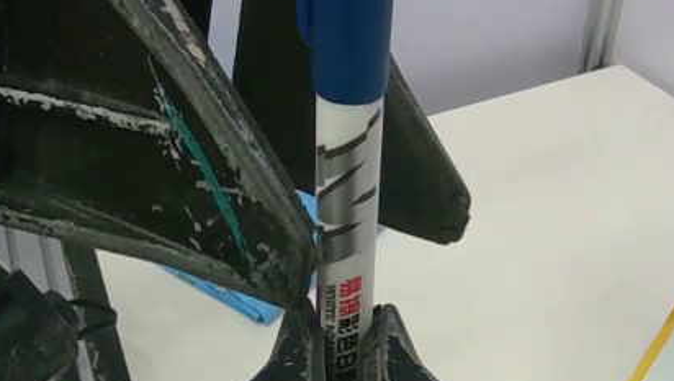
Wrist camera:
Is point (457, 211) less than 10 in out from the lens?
Yes.
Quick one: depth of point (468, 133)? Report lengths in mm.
822 mm.
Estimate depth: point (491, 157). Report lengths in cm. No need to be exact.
78 cm.
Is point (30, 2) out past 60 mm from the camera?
Yes.
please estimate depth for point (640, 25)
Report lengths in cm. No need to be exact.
90 cm.
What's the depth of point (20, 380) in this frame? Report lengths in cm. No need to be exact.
43 cm.
